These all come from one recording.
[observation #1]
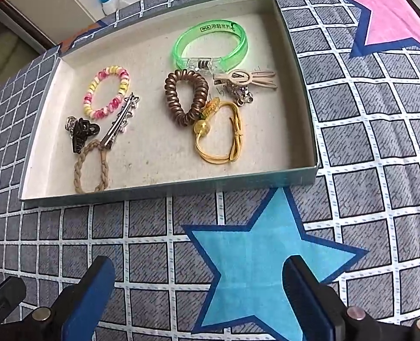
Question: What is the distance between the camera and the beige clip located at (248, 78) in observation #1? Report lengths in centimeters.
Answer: 22.2 centimeters

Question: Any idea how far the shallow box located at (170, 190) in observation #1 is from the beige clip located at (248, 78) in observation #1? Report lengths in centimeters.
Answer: 11.7 centimeters

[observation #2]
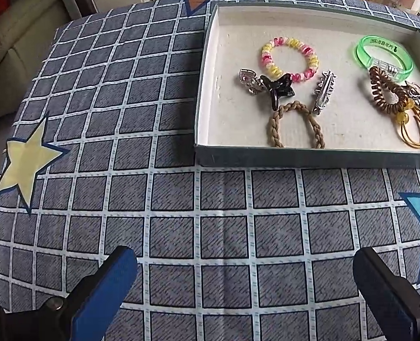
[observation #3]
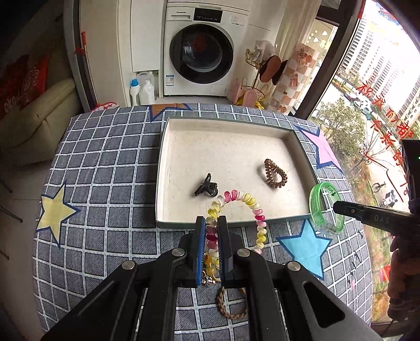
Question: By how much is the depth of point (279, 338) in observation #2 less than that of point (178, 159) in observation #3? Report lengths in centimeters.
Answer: 12.5 centimeters

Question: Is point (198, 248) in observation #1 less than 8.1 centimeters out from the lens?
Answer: no

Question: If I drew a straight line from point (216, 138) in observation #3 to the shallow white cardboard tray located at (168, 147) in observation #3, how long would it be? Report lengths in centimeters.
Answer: 10.0 centimeters

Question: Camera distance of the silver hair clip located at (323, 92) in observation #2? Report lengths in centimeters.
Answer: 23.1 centimeters

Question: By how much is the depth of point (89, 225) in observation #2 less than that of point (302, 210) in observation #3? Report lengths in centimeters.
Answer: 5.3 centimeters

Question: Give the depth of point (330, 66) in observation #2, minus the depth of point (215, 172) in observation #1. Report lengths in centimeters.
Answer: 4.4 centimeters

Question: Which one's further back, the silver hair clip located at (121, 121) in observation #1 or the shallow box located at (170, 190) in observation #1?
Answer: the silver hair clip

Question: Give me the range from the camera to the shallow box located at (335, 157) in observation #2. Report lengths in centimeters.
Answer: 19.2 centimeters

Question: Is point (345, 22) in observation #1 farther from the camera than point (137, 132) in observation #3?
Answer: no

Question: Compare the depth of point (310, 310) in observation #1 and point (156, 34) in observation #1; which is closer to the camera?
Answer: point (310, 310) in observation #1

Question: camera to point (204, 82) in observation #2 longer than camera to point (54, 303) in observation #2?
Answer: yes

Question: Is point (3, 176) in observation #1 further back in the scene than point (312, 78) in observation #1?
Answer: yes

